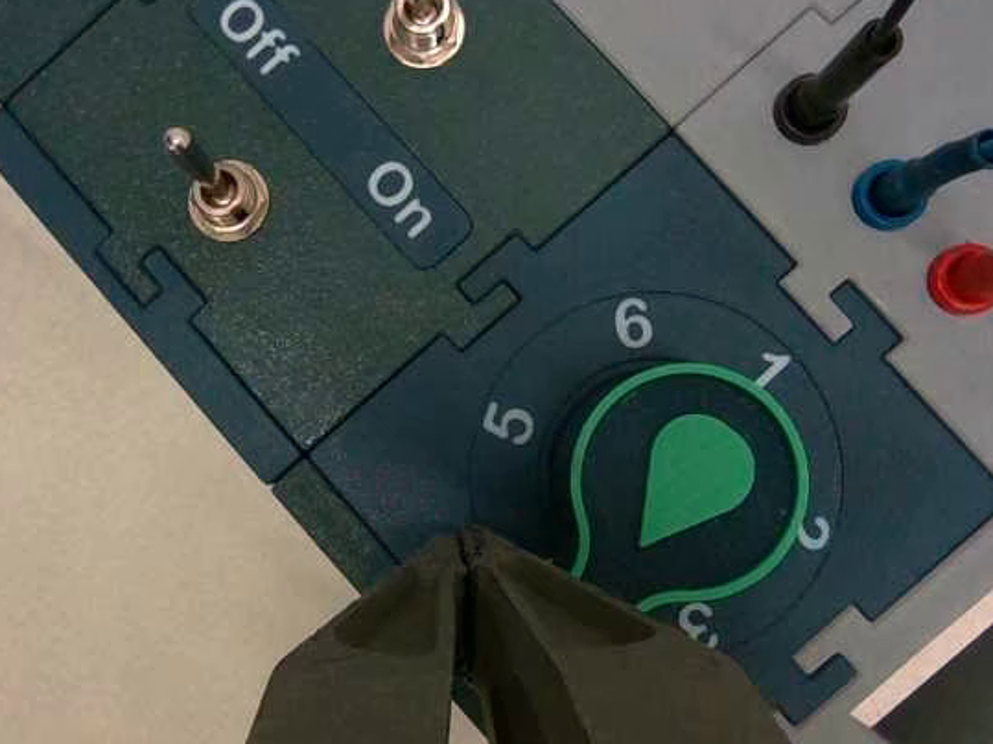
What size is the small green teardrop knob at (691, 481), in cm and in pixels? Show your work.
Physical size ~ 4.1 cm
Edges: (565, 491), (806, 473)
Size in the image = sqrt((806 - 565)**2 + (491 - 473)**2) = 242 px
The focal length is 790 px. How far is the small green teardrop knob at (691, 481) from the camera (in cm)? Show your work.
Distance from the camera = focal length * physical size / size in the image = 790 * 4.1 / 242 = 13.4 cm
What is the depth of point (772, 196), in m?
0.156
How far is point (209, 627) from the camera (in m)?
0.247
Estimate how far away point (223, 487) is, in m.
0.248
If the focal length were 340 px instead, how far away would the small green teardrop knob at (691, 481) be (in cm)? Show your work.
Distance from the camera = focal length * physical size / size in the image = 340 * 4.1 / 242 = 5.8 cm
